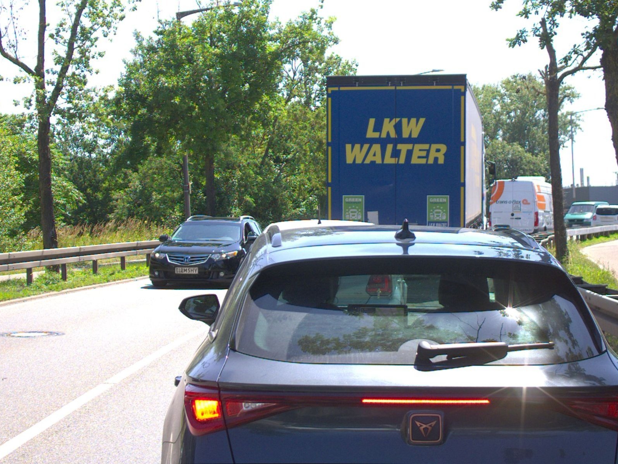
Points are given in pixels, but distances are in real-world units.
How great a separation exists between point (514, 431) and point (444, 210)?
796 inches

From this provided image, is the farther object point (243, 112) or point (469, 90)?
point (243, 112)

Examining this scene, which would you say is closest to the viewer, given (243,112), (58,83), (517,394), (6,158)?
(517,394)

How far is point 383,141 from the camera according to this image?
24.2 m

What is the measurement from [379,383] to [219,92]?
1373 inches

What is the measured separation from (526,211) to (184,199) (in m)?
13.5

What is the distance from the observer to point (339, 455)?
3.95m

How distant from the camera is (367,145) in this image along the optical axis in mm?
24247

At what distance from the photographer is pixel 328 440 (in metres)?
3.94

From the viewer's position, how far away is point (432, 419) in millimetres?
3908

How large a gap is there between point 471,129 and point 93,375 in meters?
13.0

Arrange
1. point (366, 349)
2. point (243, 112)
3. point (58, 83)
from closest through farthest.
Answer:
point (366, 349) → point (58, 83) → point (243, 112)

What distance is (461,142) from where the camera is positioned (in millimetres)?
23962

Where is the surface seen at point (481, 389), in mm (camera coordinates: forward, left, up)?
(3982, -516, -468)

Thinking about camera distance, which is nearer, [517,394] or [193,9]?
[517,394]

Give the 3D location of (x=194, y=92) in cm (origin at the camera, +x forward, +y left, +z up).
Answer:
(3772, 328, 396)

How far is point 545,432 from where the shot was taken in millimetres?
3941

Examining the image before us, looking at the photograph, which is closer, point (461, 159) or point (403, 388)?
point (403, 388)

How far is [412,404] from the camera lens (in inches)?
153

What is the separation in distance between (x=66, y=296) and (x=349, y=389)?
19.4 metres

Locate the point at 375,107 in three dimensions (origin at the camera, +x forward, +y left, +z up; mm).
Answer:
(24198, -1215, 2252)

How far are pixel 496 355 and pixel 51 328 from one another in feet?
43.4

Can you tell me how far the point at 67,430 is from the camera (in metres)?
9.17
